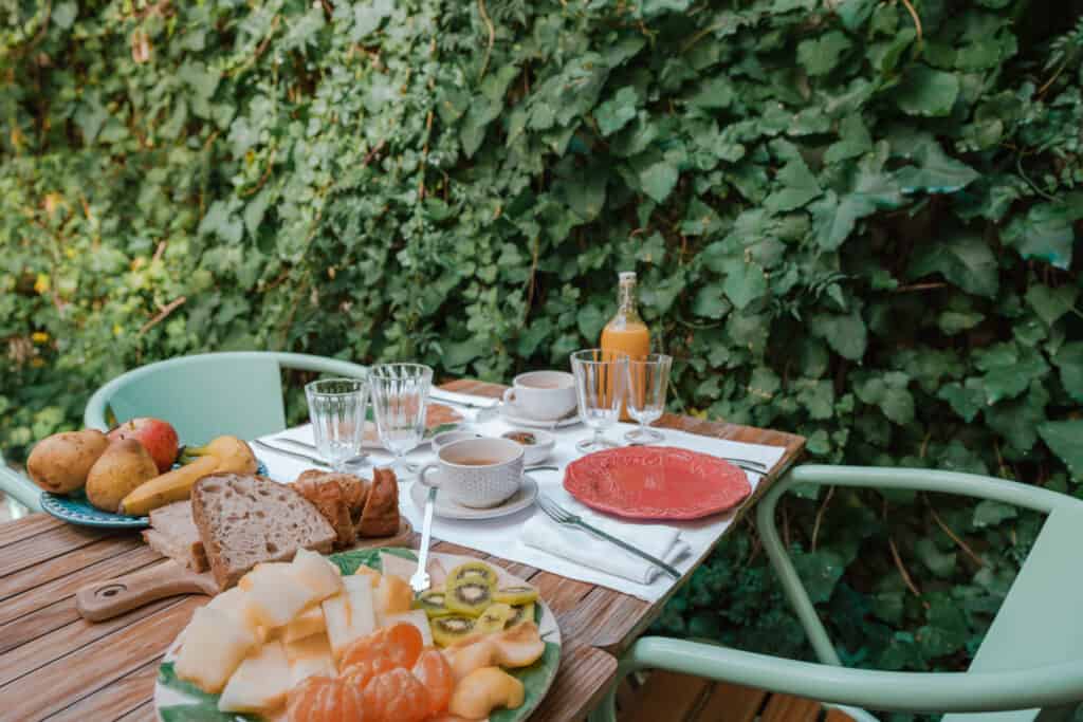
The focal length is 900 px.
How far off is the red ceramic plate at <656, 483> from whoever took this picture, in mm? approximately 1132 mm
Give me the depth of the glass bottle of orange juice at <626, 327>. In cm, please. approximately 141.9 cm
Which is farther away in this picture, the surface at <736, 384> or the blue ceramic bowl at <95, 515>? the surface at <736, 384>
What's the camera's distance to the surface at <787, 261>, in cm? approximately 177.4 cm
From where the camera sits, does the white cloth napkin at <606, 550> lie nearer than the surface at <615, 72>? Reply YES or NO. YES
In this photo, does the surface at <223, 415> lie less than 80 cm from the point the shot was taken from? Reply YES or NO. NO
